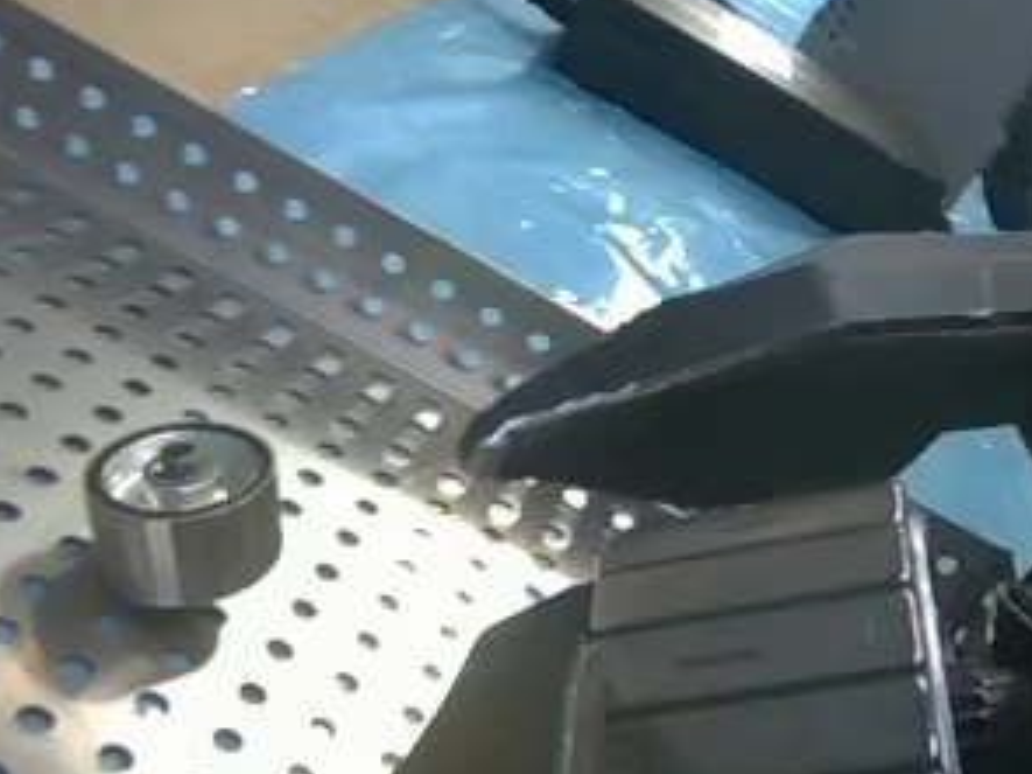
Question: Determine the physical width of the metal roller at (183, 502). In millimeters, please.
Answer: 34 mm

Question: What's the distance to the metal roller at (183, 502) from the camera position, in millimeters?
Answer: 251 mm

